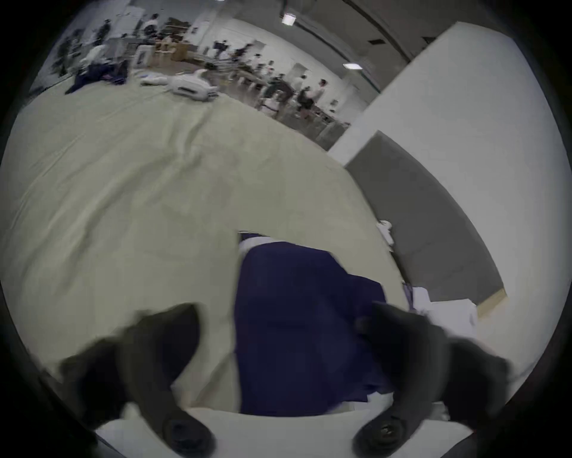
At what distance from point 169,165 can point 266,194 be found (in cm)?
19.7

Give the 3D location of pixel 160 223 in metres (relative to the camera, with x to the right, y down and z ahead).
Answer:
(-0.158, -0.007, 0.176)

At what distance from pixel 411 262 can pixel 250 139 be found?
2.546 ft

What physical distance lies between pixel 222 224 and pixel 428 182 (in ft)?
2.808

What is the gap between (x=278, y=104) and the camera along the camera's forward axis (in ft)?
7.996

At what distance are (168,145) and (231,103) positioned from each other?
571mm

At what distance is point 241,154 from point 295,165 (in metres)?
0.214

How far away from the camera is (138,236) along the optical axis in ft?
0.491

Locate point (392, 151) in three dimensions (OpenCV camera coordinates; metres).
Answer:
(0.619, -0.457, 0.794)

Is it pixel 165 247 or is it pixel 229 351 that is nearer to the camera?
pixel 229 351

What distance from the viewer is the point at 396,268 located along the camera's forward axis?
0.577 m

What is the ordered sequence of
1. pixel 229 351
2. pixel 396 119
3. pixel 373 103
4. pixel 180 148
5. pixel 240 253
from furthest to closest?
pixel 373 103 → pixel 396 119 → pixel 180 148 → pixel 240 253 → pixel 229 351

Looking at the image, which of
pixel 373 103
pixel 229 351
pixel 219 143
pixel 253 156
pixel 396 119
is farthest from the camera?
pixel 373 103

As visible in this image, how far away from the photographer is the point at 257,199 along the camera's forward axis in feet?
1.044

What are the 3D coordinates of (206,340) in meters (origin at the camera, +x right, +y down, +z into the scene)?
(-0.081, 0.112, 0.137)

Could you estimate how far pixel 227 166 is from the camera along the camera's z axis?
1.052 feet

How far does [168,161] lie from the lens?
232 mm

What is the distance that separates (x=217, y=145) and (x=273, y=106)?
282.9cm

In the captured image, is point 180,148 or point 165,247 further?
point 180,148

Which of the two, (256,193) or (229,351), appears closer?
(229,351)

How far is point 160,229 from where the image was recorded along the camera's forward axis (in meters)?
0.172

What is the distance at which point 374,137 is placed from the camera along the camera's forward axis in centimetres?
93.1

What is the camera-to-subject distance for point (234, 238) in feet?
0.772
